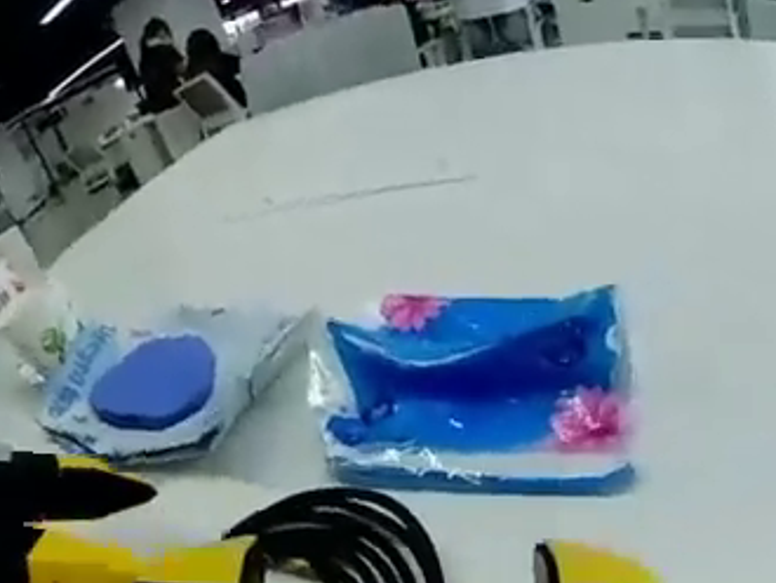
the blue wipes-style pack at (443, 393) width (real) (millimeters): 137
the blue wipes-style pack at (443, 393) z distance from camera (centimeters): 21.1
